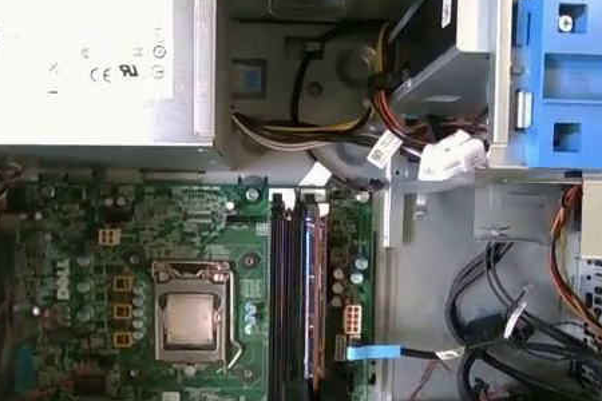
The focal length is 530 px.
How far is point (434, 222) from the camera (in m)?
0.37
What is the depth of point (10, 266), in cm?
29.2
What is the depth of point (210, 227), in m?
0.34
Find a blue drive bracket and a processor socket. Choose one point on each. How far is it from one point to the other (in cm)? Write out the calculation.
Blue drive bracket: at (582, 7), depth ≈ 19.1 cm
Processor socket: at (193, 290), depth ≈ 34.3 cm
Difference across the image ≈ 20.3 cm
Depth difference = 34.3 − 19.1 = 15.2 cm
Straight-line distance = √(difference across the image² + depth difference²) = √(20.3² + 15.2²) = 25.4 cm
